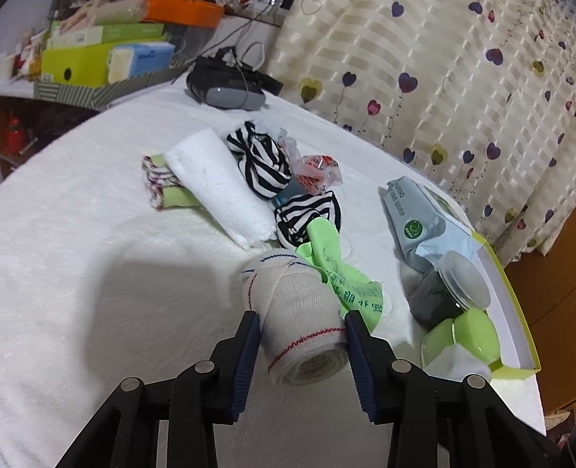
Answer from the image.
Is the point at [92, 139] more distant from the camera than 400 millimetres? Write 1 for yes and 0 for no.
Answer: 0
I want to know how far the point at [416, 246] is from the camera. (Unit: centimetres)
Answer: About 26.3 centimetres.
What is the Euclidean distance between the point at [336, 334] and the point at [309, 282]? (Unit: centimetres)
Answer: About 3.2 centimetres.
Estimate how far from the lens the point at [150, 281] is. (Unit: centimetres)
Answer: About 14.7 centimetres.
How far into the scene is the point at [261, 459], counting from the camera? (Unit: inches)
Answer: About 3.8 inches.
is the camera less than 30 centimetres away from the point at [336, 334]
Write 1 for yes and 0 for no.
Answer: 1
